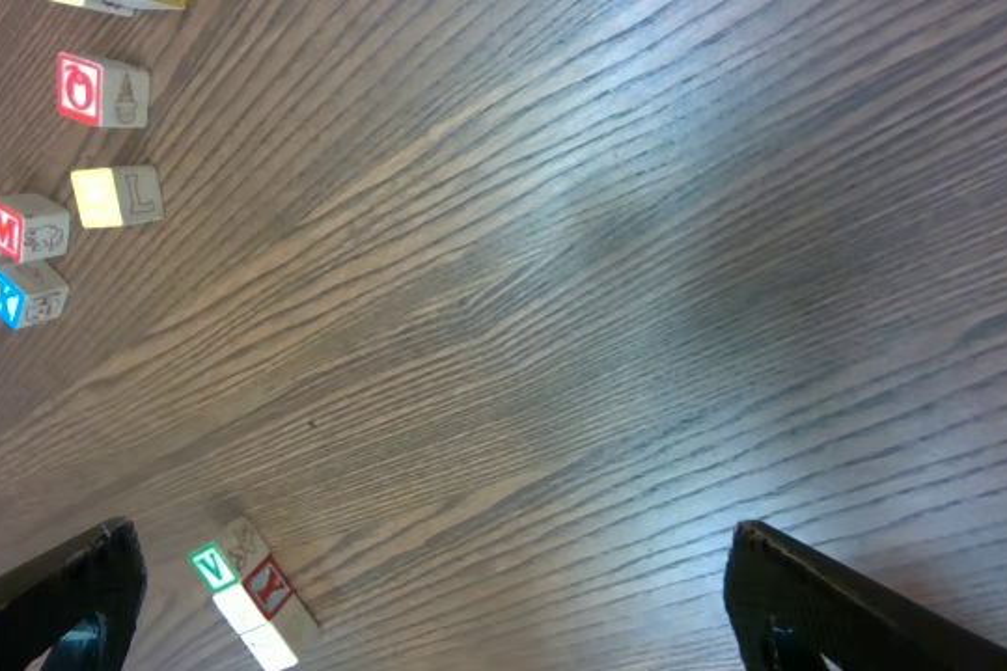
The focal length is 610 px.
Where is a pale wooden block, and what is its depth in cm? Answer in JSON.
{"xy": [103, 99], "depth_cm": 29.7}
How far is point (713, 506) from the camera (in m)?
0.27
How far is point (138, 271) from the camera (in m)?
0.36
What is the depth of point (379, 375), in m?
0.32
